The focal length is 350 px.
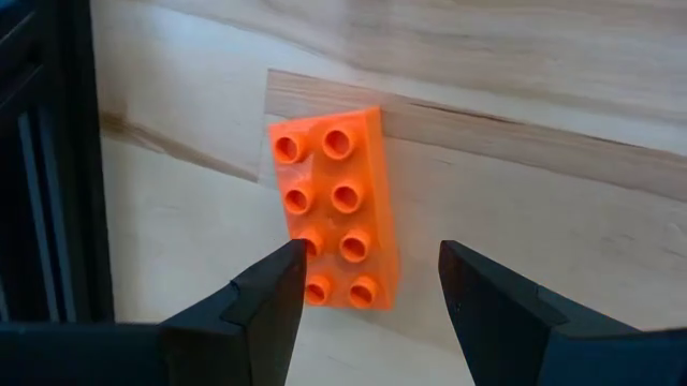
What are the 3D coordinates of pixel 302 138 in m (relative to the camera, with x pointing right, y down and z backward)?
(-0.013, -0.017, -0.105)

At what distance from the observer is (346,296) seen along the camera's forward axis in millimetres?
116

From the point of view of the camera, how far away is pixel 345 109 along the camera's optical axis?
0.118 m

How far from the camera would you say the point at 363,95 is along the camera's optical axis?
0.115m

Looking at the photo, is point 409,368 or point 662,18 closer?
point 662,18

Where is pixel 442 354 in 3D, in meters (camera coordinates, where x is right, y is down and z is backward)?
(0.038, 0.061, -0.134)

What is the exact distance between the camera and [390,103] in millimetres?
113

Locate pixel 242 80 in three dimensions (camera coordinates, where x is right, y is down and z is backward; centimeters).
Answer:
(-3.8, -4.3, -12.8)

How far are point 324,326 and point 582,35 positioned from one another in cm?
13.6

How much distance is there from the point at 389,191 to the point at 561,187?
0.053 m

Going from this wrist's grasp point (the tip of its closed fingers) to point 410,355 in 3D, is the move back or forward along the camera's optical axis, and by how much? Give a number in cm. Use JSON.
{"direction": "forward", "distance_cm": 3.0}

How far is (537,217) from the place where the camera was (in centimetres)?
10.8

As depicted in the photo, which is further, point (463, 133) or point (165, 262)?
point (165, 262)

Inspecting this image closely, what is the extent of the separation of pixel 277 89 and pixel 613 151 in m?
0.106

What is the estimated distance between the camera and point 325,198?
0.358ft

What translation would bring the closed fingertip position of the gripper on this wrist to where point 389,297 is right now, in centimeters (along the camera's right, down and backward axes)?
(0.4, 1.4, -0.6)

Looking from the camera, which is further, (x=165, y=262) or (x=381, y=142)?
(x=165, y=262)

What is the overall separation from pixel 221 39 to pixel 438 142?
0.282 feet

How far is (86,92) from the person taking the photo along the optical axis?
14.7 cm

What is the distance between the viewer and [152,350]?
1.39 inches

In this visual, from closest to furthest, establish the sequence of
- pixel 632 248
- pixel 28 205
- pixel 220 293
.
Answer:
1. pixel 220 293
2. pixel 632 248
3. pixel 28 205

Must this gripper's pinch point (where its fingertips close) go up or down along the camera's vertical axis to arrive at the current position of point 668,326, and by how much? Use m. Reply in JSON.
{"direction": "down", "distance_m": 0.020}

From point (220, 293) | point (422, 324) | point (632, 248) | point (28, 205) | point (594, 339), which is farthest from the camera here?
point (28, 205)

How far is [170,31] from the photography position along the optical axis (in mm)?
132

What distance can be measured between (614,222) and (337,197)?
0.082 meters

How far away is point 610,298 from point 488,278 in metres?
0.060

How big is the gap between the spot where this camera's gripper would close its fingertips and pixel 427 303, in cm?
3.6
